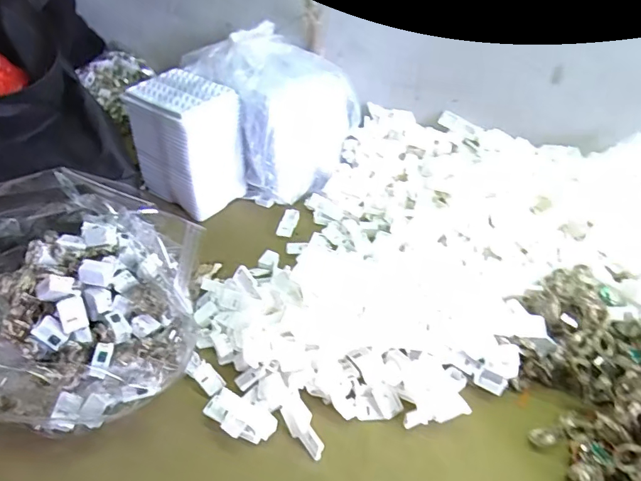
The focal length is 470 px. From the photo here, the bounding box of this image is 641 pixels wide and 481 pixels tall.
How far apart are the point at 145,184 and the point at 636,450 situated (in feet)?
2.163

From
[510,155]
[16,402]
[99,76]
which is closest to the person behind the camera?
[16,402]

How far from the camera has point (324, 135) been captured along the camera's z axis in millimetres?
680

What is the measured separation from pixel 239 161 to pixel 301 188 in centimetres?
9.5

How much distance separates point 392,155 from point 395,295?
0.262 meters

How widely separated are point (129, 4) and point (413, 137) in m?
0.596

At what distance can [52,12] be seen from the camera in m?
0.720

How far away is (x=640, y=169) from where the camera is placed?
553 mm

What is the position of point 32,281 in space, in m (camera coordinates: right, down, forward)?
(-0.236, 0.034, 0.389)

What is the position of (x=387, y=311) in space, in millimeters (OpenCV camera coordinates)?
(66, 69, 465)

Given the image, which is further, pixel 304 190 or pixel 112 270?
pixel 304 190

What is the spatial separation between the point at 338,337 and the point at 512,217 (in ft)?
0.955

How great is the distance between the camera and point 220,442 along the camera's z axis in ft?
1.322

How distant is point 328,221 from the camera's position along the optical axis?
2.067ft

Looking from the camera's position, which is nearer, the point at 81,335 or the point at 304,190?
the point at 81,335

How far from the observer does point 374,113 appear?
2.254 feet

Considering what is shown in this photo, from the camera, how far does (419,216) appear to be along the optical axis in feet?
1.976

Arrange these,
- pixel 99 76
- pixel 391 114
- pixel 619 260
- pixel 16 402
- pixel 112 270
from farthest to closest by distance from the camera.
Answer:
pixel 99 76
pixel 391 114
pixel 619 260
pixel 112 270
pixel 16 402

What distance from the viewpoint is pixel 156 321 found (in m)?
0.446

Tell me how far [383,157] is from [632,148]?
301 millimetres

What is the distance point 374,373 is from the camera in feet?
1.408

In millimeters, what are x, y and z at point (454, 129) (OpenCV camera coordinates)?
(187, -155, 659)

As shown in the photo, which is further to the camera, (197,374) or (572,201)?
(572,201)
